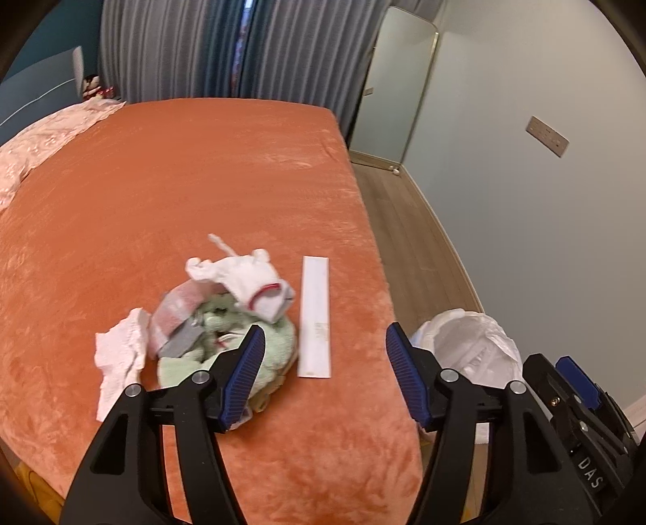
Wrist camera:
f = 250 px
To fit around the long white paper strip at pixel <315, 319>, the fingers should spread 4.5 cm.
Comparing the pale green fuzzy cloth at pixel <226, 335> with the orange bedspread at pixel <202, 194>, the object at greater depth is the orange bedspread.
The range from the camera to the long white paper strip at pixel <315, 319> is 37.3 cm.
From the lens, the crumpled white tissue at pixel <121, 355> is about 22.8 cm away.
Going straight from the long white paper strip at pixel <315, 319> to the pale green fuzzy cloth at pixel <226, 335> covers 13.6 cm.
